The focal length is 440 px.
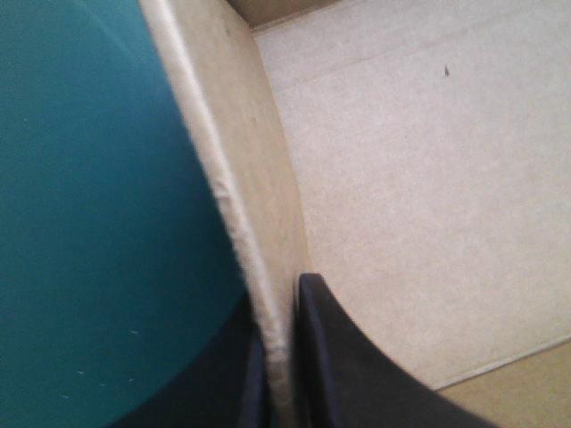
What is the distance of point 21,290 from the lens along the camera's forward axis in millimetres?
182

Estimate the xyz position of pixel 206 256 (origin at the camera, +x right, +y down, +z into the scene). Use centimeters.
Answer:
(-3.1, 2.7, 18.3)

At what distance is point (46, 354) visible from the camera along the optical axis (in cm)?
18.8

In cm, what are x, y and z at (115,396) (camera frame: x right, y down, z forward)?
(-7.2, 8.9, 19.4)

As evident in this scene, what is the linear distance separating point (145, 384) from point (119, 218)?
75 mm

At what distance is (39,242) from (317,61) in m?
0.13

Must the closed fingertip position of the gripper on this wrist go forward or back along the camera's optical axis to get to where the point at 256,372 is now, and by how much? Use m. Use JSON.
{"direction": "back", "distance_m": 0.047}

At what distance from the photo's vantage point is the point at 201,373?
0.07 metres

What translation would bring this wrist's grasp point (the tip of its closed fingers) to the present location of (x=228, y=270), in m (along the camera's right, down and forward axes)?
(-0.024, 0.001, 0.064)

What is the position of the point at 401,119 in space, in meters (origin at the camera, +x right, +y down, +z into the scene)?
(0.050, -0.030, 0.183)

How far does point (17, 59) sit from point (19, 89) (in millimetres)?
11

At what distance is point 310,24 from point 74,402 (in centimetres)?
18.8

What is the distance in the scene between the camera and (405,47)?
0.18m

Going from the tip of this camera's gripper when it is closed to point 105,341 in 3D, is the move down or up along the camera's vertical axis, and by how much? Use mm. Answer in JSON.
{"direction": "down", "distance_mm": 32}

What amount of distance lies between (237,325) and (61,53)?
132 mm

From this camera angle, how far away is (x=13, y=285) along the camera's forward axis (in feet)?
0.60

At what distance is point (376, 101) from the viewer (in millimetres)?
181

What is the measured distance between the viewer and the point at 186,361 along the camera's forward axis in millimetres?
192

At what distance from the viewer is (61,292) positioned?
18.3 cm

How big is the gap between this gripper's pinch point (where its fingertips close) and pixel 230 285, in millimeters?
70

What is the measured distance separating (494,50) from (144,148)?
14.5 centimetres

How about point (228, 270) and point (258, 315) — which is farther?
point (228, 270)

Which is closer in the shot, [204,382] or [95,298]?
[204,382]

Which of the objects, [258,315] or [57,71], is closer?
[258,315]

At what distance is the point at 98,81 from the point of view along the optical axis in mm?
168
